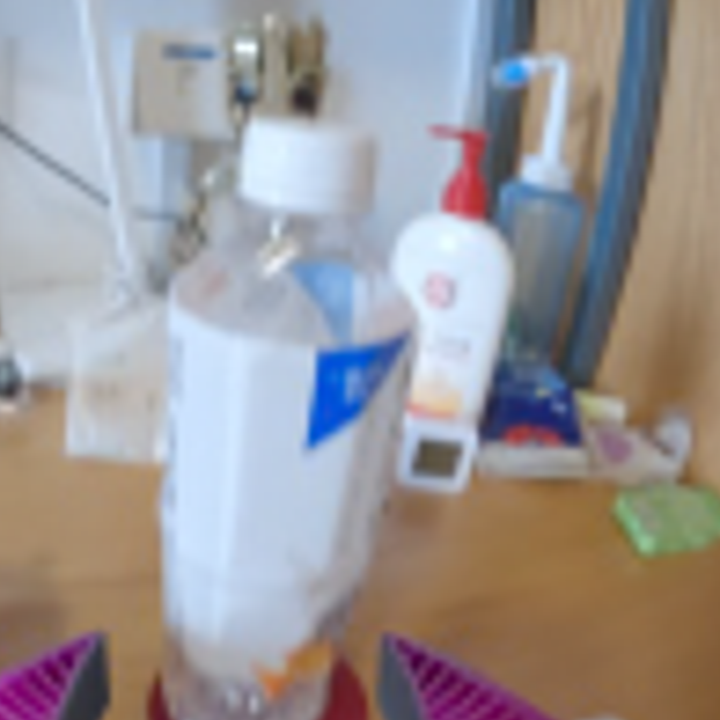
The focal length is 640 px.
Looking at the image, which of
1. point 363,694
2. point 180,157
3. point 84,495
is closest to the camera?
point 363,694

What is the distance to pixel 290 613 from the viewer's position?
0.558 ft

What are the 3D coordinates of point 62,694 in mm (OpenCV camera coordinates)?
(-56, 67, 105)

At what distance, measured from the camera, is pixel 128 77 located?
0.451 metres

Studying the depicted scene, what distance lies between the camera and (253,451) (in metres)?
0.147

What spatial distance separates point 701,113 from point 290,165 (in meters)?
0.381

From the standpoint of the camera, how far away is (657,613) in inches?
12.08

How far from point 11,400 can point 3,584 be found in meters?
0.154

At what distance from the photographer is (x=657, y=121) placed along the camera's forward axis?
42.0 centimetres

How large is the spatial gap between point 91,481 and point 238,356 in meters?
0.242

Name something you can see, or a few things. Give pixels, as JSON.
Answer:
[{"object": "clear plastic water bottle", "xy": [275, 437]}]

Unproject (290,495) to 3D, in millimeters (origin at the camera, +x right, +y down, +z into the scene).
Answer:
(-16, 33, 152)

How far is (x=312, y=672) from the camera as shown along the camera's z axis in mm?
191

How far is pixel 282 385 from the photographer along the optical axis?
0.457ft

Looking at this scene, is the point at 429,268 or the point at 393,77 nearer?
the point at 429,268

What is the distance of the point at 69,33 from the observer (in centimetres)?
42.5

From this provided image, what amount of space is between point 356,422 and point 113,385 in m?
0.226

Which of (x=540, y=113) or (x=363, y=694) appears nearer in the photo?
(x=363, y=694)
